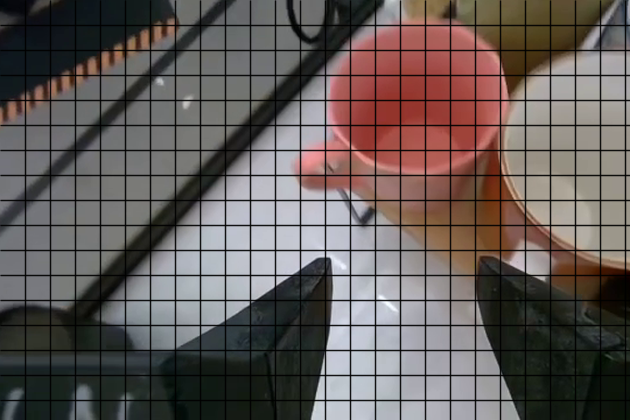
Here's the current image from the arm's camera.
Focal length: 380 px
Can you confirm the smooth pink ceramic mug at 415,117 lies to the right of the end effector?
Yes.
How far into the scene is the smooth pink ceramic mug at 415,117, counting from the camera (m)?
It's roughly 0.256 metres from the lens.
